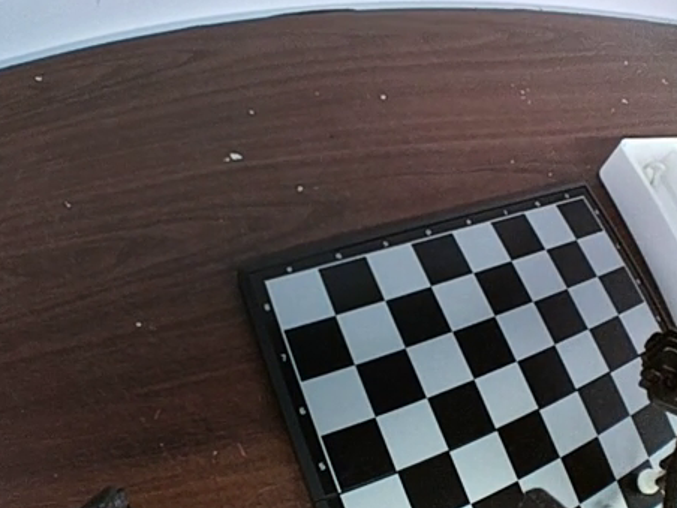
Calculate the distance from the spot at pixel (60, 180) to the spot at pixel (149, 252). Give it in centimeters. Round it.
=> Around 10 centimetres.
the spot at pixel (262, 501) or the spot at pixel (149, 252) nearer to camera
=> The spot at pixel (262, 501).
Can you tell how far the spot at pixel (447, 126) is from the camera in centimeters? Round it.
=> Around 40 centimetres.
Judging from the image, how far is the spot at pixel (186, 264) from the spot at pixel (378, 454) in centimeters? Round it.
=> Around 17 centimetres.
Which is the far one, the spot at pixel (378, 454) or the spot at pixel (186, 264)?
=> The spot at pixel (186, 264).
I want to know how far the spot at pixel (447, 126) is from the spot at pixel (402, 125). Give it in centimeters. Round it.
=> Around 4 centimetres.
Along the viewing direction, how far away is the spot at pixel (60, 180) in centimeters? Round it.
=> Around 33 centimetres.
